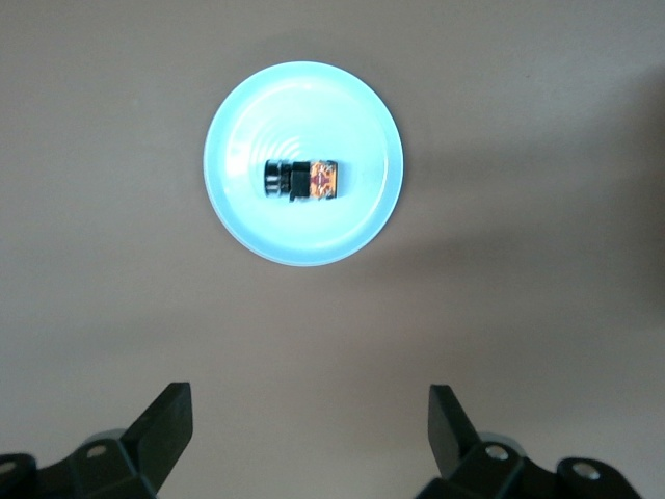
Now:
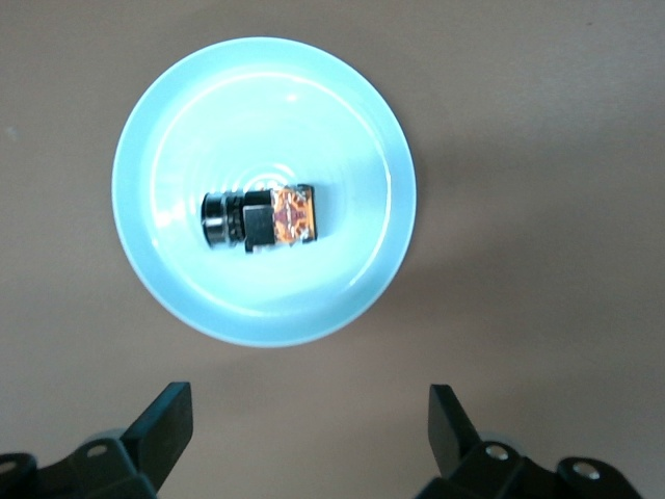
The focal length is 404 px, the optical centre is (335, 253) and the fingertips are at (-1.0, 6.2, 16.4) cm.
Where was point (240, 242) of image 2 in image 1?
[286, 194]
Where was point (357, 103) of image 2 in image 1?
[371, 111]
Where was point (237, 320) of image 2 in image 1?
[276, 246]
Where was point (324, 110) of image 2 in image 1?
[349, 113]
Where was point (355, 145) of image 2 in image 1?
[367, 138]
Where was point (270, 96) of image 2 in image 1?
[314, 100]
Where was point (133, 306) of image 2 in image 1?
[205, 230]
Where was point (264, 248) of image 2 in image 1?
[301, 199]
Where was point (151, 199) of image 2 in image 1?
[226, 158]
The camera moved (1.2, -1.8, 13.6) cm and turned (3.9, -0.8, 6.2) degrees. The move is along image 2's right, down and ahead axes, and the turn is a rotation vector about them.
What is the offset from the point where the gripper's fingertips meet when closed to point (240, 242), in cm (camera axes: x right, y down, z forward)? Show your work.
Match in image 1: (286, 194)
Lens distortion: small
With the camera's turn undone = (286, 194) rotated by (-3.9, 0.8, -6.2) degrees = (287, 227)
Disparity in x = 287 - 240 = 47 px
Pixels from centre = 287 - 335 = -48 px
Depth = (focal length * move right - pixels from centre * move ahead) / disparity = (404 * 1.2 - (-48) * 13.6) / 47 = (484.8 - (-652.8)) / 47 = 1137.6 / 47 = 24.2 cm
Right of the camera = (x - centre x) * depth / focal length = (240 - 335) * 24.2 / 404 = -5.7 cm
Down from the camera = (y - centre y) * depth / focal length = (242 - 253) * 24.2 / 404 = -0.7 cm
Offset = (right, down, depth) - fingertips = (-5.7, -0.7, 24.2) - (-1.0, 6.2, 16.4) = (-4.7, -6.9, 7.8) cm
Between the fingers? no
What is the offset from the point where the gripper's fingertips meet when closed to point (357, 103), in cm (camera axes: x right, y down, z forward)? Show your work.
Match in image 1: (371, 111)
Lens distortion: small
With the camera's turn undone = (371, 111) rotated by (-3.9, 0.8, -6.2) degrees = (362, 138)
Disparity in y = 138 - 103 = 35 px
Pixels from centre = 138 - 253 = -115 px
Depth = (focal length * move down - pixels from centre * move ahead) / disparity = (404 * (-1.8) - (-115) * 13.6) / 35 = (-727.2 - (-1564)) / 35 = 836.8 / 35 = 23.9 cm
Right of the camera = (x - centre x) * depth / focal length = (357 - 335) * 23.9 / 404 = 1.3 cm
Down from the camera = (y - centre y) * depth / focal length = (103 - 253) * 23.9 / 404 = -8.9 cm
Offset = (right, down, depth) - fingertips = (1.3, -8.9, 23.9) - (-1.0, 6.2, 16.4) = (2.3, -15.1, 7.5) cm
Between the fingers? no
